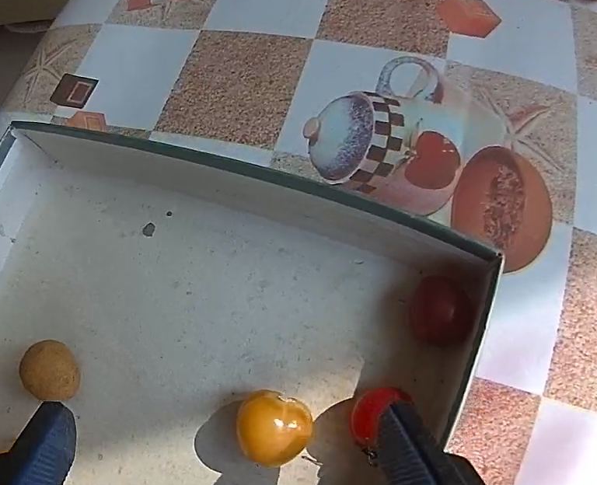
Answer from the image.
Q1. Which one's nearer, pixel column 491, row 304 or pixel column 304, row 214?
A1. pixel column 491, row 304

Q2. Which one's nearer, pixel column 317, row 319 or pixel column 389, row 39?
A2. pixel column 317, row 319

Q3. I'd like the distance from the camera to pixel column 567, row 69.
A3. about 0.191m

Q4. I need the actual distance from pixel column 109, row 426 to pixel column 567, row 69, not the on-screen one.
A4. about 0.256m

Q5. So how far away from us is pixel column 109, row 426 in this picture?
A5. about 0.166m

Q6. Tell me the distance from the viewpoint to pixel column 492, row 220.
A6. about 0.175m

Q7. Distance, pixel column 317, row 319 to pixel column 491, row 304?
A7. about 0.065m

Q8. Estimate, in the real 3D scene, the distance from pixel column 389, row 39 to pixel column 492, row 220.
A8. about 0.099m

